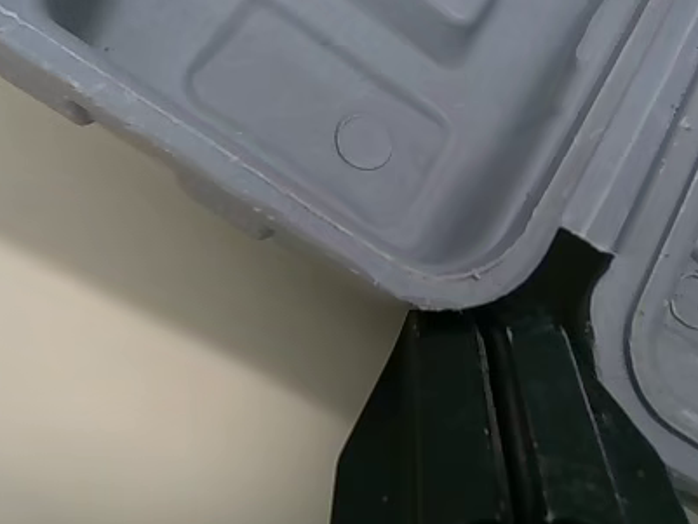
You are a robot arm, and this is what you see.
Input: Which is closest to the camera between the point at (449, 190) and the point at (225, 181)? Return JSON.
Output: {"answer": "point at (225, 181)"}
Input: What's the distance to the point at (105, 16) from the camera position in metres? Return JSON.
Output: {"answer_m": 0.089}
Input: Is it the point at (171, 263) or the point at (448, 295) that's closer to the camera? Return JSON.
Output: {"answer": "point at (448, 295)"}
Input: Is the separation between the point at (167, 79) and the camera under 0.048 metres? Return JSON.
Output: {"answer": false}
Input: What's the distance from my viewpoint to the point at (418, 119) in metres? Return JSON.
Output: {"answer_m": 0.095}
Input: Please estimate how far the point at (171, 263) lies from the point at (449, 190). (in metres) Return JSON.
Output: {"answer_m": 0.038}
